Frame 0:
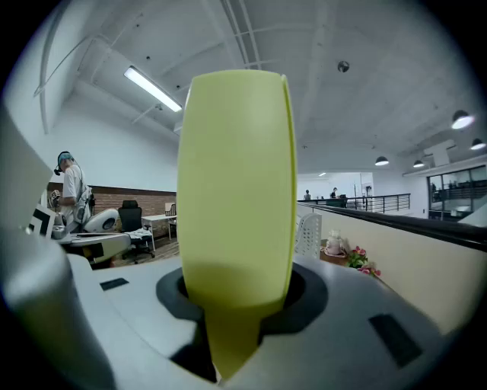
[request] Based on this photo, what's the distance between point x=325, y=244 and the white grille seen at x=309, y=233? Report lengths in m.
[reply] around 0.41 m
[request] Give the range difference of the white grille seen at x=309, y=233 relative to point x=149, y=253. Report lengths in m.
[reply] around -1.15 m
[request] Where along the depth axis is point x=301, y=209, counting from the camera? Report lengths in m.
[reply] around 1.97 m
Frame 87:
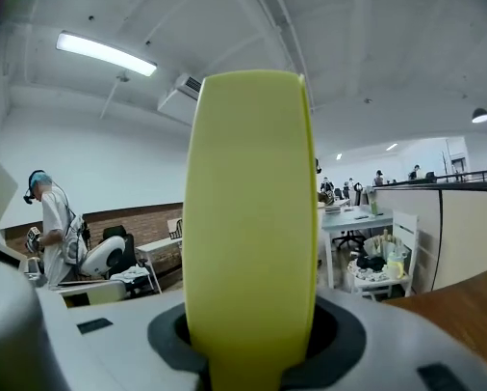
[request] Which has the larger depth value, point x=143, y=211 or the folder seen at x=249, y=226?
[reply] point x=143, y=211
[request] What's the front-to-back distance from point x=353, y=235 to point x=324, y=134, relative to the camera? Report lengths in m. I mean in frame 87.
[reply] around 1.32 m
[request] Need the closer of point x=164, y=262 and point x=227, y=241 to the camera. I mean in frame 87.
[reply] point x=227, y=241
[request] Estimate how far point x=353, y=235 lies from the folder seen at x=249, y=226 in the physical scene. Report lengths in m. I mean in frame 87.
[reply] around 2.98 m
